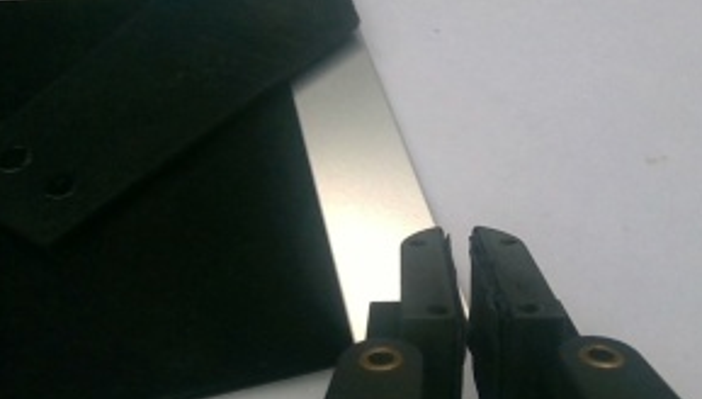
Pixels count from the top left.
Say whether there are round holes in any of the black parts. Yes, there are.
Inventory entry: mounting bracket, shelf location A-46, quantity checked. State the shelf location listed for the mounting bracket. The mounting bracket's shelf location is A-46.
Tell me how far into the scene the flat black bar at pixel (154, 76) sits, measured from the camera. roughly 7 inches
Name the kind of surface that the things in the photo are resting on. A plain white surface
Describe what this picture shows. A dark gripper with two jaws is near a shiny silver strip beside large, flat black pieces on a pale background.
